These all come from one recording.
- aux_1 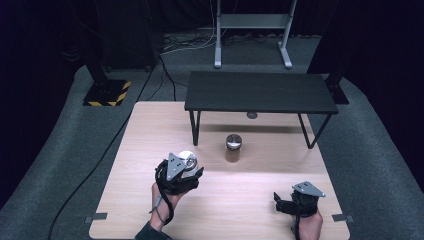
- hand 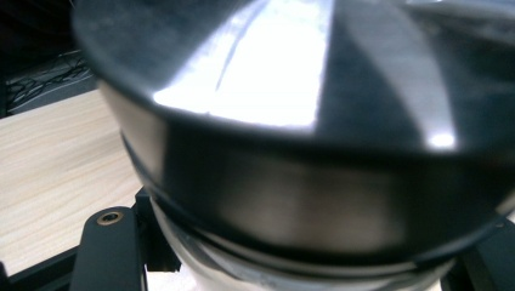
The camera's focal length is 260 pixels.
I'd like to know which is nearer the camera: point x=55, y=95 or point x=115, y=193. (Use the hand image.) point x=115, y=193
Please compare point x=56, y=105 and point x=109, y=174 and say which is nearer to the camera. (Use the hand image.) point x=109, y=174
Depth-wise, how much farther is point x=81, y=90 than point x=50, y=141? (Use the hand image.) 151 cm
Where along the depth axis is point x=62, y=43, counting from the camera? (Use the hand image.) 204 cm
